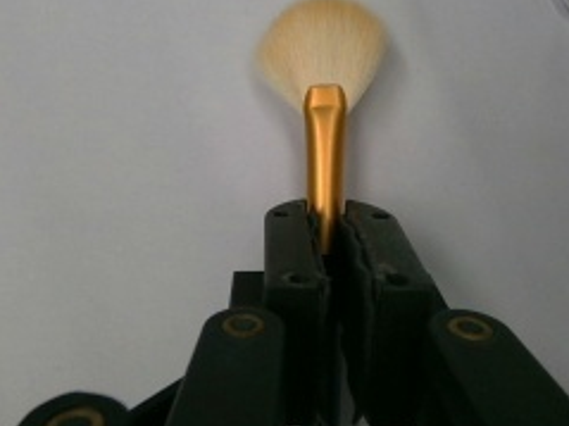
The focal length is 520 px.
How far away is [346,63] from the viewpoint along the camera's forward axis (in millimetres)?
97

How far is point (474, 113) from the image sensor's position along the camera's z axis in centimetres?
11.6

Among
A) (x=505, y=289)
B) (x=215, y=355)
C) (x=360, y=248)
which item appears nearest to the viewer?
(x=215, y=355)

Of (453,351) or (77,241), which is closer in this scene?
(453,351)

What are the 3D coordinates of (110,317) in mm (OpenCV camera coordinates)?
(-39, 24, 116)

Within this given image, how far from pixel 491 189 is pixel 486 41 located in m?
0.034

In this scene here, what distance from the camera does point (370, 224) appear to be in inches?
3.46

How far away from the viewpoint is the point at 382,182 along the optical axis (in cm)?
11.6

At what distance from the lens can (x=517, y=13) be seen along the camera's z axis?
11.9 centimetres

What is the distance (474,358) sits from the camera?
63 millimetres

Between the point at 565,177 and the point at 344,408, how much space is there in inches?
2.74

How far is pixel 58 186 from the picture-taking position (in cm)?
12.1

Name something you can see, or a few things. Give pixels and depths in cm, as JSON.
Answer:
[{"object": "makeup brush", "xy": [322, 72], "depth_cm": 9.6}]

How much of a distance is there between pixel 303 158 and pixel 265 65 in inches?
0.86

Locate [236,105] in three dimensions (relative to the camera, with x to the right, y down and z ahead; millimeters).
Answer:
(-11, -25, 121)

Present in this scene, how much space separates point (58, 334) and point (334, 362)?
0.067m

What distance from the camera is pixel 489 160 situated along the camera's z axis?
0.115 m

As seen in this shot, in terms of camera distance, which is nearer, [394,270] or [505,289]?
[394,270]
